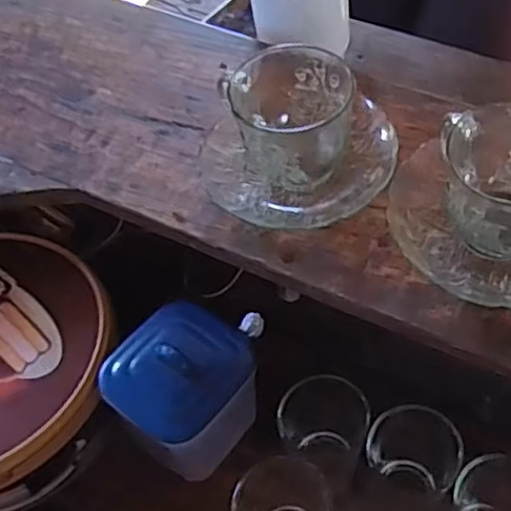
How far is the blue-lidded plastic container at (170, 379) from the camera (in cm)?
48.9
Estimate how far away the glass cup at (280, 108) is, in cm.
47.8
